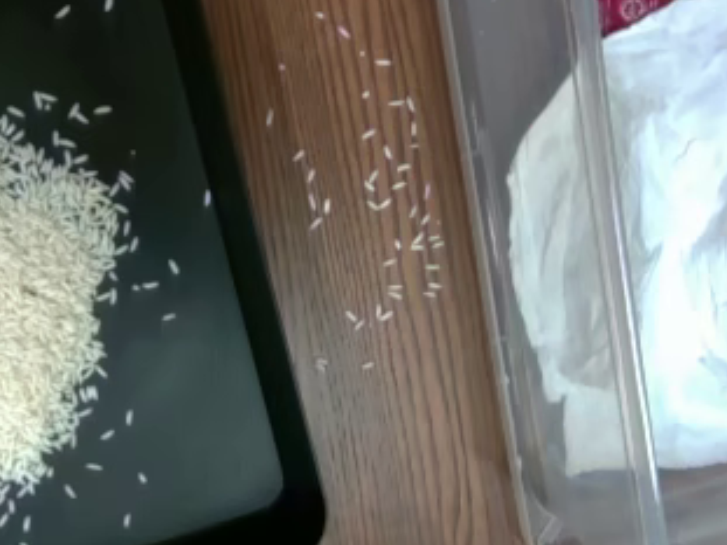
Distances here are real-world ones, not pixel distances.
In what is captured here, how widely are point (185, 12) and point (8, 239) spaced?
0.117 meters

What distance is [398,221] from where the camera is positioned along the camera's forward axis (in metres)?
0.345

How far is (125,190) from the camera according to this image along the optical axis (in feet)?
1.003

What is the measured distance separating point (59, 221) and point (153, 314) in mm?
54

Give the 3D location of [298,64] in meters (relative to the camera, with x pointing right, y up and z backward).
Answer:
(-0.029, 0.087, -0.325)

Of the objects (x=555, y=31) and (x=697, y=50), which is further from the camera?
(x=555, y=31)

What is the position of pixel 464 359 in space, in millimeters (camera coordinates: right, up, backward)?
(45, -41, -360)

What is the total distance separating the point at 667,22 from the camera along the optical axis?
1.048ft

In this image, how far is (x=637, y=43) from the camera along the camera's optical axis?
321 millimetres

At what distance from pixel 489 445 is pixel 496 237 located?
0.324 ft

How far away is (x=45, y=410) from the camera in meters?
0.302

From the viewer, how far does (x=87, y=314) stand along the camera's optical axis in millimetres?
304

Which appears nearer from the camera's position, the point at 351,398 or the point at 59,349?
the point at 59,349

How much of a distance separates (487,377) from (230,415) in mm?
122

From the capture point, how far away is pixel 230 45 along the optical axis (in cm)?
31.6

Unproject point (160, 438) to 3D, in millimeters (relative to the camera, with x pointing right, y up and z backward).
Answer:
(-89, -73, -319)

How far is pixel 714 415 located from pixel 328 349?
185 millimetres

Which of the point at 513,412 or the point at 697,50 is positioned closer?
the point at 697,50

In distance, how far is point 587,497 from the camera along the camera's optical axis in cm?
37.7

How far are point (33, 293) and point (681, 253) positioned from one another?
270mm

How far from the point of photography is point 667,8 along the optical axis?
317mm

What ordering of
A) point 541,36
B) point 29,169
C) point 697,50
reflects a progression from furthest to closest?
point 541,36
point 697,50
point 29,169

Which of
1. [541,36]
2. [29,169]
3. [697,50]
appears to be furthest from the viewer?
[541,36]
